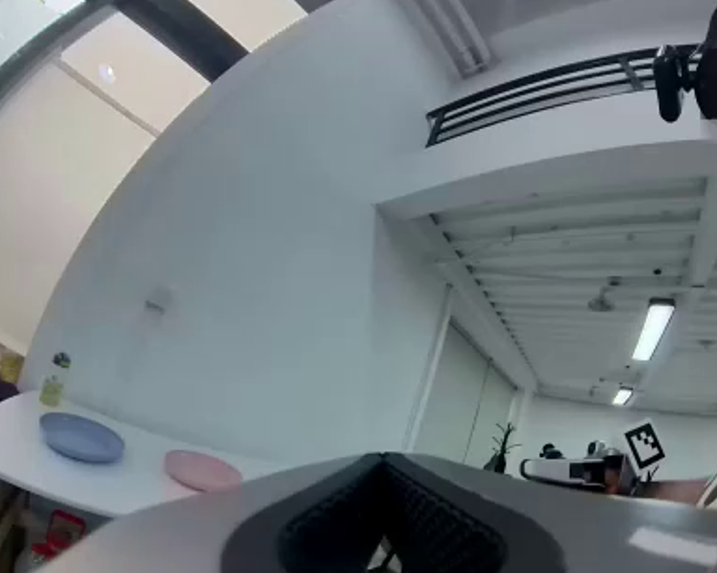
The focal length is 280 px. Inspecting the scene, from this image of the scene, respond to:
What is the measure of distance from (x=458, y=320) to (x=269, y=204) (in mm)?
2313

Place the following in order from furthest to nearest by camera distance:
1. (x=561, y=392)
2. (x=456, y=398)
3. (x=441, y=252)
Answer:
1. (x=561, y=392)
2. (x=456, y=398)
3. (x=441, y=252)

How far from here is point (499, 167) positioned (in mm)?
1277

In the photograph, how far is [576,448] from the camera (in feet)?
11.57

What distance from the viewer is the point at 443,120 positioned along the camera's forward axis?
226.5cm

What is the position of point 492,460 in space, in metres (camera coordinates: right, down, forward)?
(1.616, 2.111, 2.812)

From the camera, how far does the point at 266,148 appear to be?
1.34 m

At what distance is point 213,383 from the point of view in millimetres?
1112

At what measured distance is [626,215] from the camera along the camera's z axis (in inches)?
52.22

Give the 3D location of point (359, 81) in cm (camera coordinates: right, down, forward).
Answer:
(-1.7, -147.2, 181.7)

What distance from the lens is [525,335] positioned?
3.28m

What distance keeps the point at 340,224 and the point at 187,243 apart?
841 mm

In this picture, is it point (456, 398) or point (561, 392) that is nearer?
point (456, 398)

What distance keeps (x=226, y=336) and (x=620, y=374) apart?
497.8 cm

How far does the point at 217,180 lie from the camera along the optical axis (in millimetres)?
1177

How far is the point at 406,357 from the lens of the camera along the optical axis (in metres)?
2.04

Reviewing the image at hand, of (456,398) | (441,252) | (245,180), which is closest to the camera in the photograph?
(245,180)

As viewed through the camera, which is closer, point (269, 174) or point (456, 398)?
point (269, 174)

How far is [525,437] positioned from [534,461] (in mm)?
5440

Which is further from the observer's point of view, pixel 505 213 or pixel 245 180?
pixel 505 213

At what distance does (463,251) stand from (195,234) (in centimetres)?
203.4

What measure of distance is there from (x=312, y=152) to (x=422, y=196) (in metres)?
0.69

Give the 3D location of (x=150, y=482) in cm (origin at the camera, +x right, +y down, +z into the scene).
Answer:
(-55.0, 48.1, 53.7)
